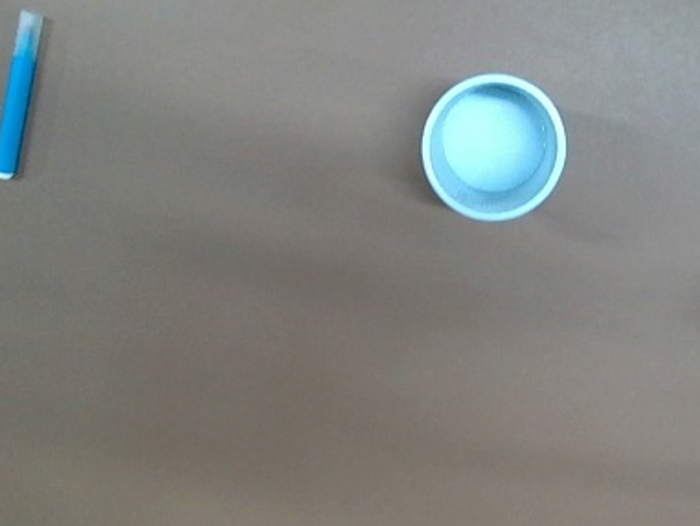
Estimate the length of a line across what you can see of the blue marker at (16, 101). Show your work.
Physical size ≈ 12.9 cm
Opposite edges: (3, 177), (32, 14)
Apparent size = √((32 − 3)² + (177 − 14)²) = 166 px
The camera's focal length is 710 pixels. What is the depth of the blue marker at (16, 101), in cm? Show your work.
Depth = focal length × physical size / apparent size = 710 × 12.9 / 166 = 55.2 cm
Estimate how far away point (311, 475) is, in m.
0.632
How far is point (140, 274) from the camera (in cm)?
59.3
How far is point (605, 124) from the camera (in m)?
0.524
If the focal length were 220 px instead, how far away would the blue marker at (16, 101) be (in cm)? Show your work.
Depth = focal length × physical size / apparent size = 220 × 12.9 / 166 = 17.1 cm
